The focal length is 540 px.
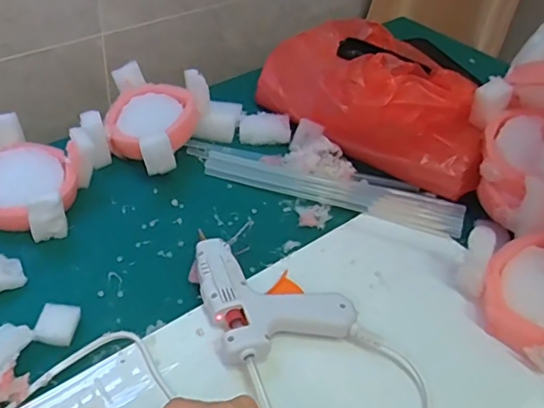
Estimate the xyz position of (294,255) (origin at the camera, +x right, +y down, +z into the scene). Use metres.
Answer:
(0.020, 0.047, 0.498)

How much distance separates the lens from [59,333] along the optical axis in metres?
0.413

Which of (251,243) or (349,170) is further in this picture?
(349,170)

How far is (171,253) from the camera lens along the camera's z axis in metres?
0.497

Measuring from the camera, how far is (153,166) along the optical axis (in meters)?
0.537

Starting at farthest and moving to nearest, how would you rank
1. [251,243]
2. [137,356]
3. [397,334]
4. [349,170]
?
[349,170] → [251,243] → [397,334] → [137,356]

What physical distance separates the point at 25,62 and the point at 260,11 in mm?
385

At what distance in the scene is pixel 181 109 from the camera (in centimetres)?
58.8

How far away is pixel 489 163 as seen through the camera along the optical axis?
0.532 m

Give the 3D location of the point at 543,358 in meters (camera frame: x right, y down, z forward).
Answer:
(0.212, 0.120, 0.437)

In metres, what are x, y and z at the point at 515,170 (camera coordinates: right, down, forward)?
(0.228, -0.032, 0.513)

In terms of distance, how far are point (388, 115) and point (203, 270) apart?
0.236 meters

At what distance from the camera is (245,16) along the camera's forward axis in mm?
843

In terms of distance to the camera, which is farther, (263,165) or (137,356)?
(263,165)

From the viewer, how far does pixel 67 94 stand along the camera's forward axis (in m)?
0.708

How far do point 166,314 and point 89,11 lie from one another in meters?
0.426

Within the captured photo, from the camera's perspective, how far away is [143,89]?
599 millimetres

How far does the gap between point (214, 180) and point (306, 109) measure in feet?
0.421

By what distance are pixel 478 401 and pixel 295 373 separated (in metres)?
0.137

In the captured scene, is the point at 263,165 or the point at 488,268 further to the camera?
the point at 263,165

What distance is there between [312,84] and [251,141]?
10.6 centimetres

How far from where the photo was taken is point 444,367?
0.433 m

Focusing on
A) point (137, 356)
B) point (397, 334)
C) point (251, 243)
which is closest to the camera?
point (137, 356)
